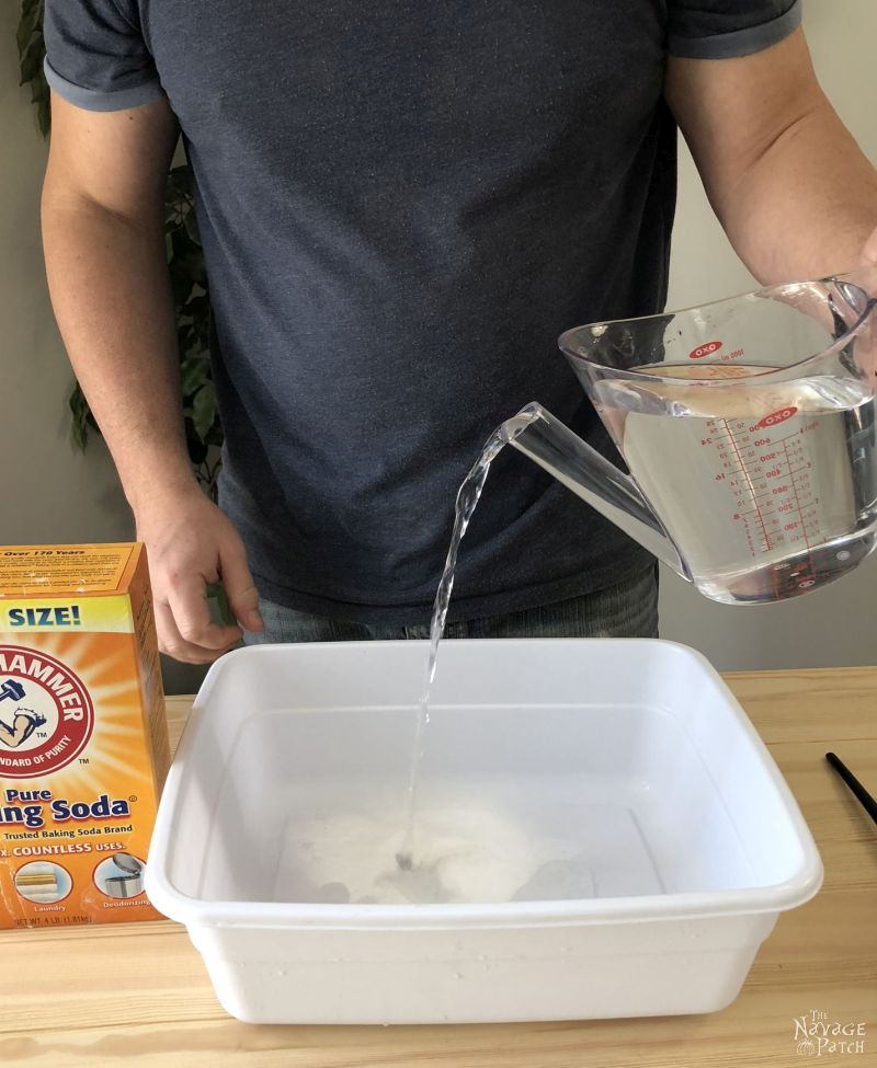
Question: How far into the scene is the measuring cup spout, counting from the camera?
Answer: That's 94.3 cm.

Question: Grasp planning: width of the measuring cup spout?
Answer: 2.6 cm or so.

Question: How big is the measuring cup spout along its longest side?
Answer: I'd put the measuring cup spout at 13.5 cm.

